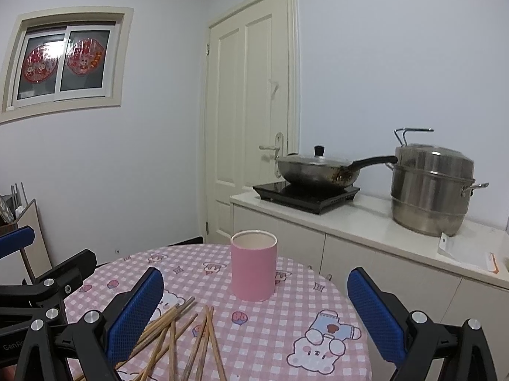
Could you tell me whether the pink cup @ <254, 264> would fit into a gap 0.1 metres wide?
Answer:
Yes
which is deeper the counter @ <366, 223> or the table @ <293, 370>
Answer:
counter
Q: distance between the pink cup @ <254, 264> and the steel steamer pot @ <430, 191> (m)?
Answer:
0.486
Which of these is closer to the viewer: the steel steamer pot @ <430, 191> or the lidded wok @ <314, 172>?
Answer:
steel steamer pot
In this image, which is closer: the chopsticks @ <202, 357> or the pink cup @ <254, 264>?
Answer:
chopsticks
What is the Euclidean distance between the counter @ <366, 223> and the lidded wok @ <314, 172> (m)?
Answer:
0.234
